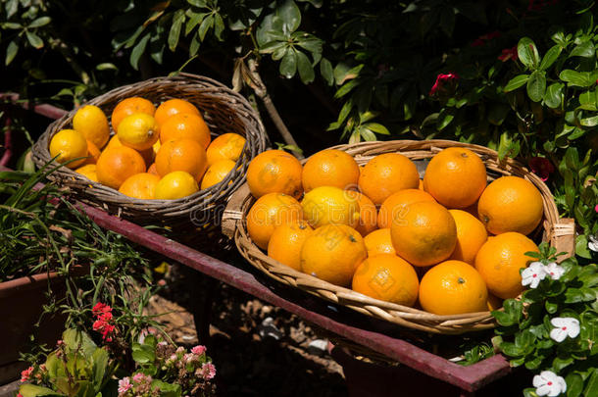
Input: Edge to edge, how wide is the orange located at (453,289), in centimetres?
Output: 7.5
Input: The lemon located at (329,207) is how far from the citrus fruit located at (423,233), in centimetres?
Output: 13.6
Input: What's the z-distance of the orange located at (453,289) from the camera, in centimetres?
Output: 94.7
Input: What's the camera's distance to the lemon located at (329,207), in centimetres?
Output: 105.7
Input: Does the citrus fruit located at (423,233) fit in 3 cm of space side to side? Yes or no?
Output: no
